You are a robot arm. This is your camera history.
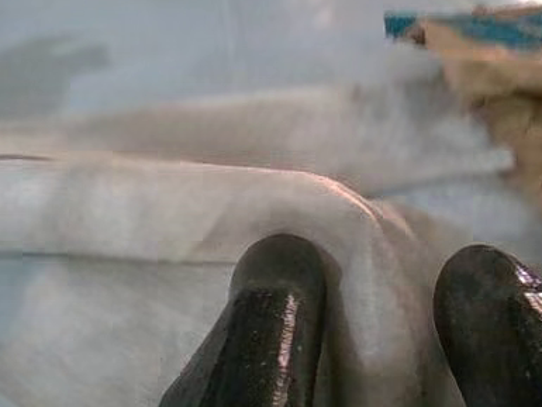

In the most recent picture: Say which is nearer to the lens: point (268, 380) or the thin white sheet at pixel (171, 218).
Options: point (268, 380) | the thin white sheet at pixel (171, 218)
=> point (268, 380)
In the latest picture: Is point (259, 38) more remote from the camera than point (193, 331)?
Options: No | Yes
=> Yes
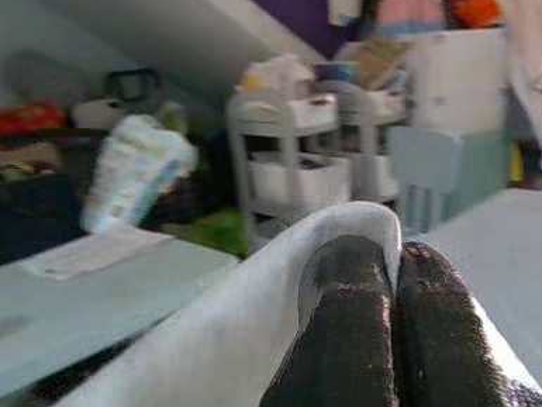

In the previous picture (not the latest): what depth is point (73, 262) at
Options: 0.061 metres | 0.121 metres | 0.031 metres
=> 0.121 metres
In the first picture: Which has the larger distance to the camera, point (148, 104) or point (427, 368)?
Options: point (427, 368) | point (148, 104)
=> point (148, 104)
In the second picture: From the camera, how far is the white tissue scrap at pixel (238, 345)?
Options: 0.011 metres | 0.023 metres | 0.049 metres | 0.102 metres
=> 0.102 metres
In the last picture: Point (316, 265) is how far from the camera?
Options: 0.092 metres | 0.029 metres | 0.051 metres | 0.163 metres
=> 0.092 metres
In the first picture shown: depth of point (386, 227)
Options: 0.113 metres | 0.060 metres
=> 0.113 metres
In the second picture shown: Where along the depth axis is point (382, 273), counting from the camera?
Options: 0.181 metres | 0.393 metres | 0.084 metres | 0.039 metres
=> 0.084 metres
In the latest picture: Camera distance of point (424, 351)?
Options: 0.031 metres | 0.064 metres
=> 0.064 metres
